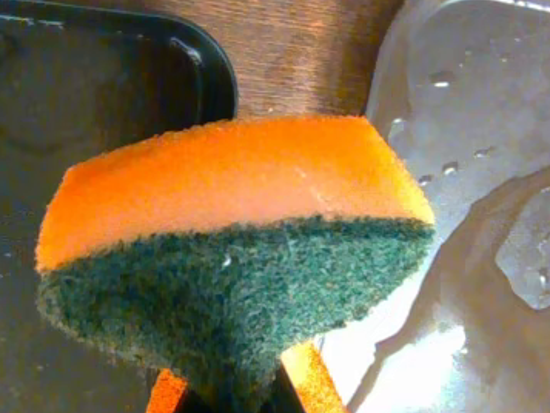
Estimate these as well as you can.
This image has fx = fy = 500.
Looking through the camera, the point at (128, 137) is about 19.7 cm away.
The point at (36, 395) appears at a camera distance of 22.8 cm.
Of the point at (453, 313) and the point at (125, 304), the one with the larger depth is the point at (453, 313).
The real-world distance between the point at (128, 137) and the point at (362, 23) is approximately 10.5 cm.
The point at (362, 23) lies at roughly 20.4 cm from the camera.
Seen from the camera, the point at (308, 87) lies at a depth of 20.8 cm.
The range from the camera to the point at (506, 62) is 22.0 cm.
